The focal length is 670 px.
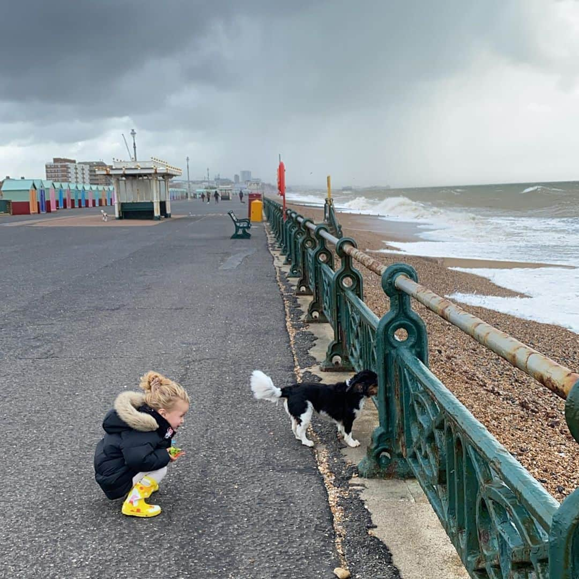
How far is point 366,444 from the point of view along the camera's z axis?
13.7 ft

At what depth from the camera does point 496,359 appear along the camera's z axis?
6652mm

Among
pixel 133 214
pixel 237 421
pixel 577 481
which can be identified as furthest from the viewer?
pixel 133 214

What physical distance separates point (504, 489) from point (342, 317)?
12.6 feet

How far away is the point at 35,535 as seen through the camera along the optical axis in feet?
10.4

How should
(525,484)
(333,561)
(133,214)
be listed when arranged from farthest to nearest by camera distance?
1. (133,214)
2. (333,561)
3. (525,484)

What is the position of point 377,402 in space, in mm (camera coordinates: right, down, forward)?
(520, 665, 3971)

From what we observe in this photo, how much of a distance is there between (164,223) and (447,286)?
20.9m

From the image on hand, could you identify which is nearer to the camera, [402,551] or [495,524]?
[495,524]

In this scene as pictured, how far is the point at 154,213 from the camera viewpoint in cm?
3412

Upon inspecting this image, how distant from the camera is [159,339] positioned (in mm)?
7125

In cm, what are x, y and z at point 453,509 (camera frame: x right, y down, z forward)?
(63, 85, 259)

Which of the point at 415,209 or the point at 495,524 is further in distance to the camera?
the point at 415,209

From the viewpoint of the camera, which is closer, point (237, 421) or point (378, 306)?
point (237, 421)

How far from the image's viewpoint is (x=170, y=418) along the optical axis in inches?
136

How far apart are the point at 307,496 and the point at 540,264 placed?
1451 centimetres

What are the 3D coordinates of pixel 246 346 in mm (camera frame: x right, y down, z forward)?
(-436, 577, 6805)

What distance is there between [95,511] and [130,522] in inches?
8.8

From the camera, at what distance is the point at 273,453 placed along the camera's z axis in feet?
13.5

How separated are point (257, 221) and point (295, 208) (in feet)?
63.3

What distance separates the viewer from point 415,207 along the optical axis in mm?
54906

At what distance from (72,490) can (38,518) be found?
1.00 feet

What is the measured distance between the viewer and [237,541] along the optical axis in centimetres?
309
